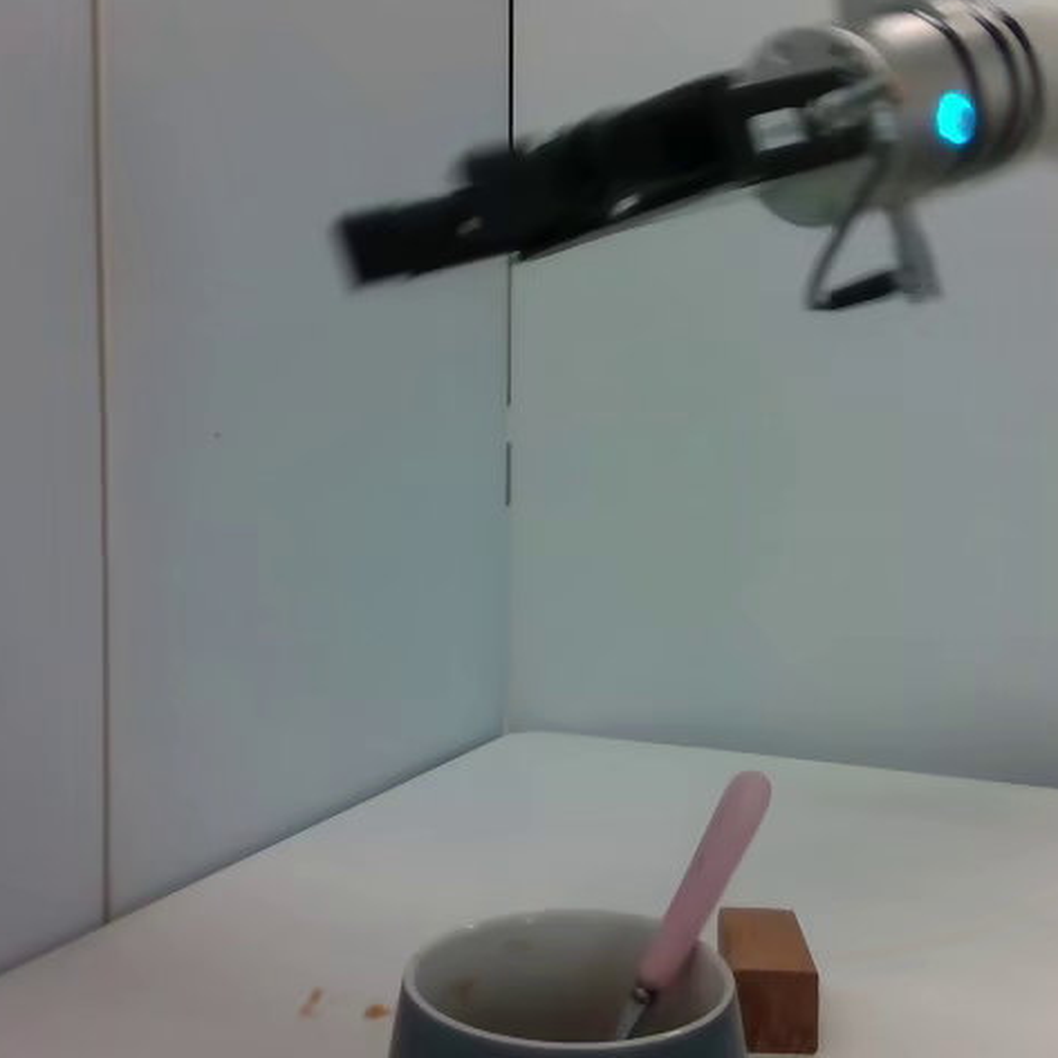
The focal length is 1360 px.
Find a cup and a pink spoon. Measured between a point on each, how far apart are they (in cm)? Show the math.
Cup: pixel (532, 985), depth ~ 36.0 cm
Pink spoon: pixel (740, 810), depth ~ 35.0 cm
Difference across the image ~ 7.1 cm
Depth difference = 36.0 - 35.0 = 1.0 cm
Straight-line distance = sqrt(difference across the image**2 + depth difference**2) = sqrt(7.1**2 + 1.0**2) = 7.2 cm
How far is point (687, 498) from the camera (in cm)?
92.9
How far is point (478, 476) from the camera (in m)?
0.93
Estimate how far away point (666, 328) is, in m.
0.93
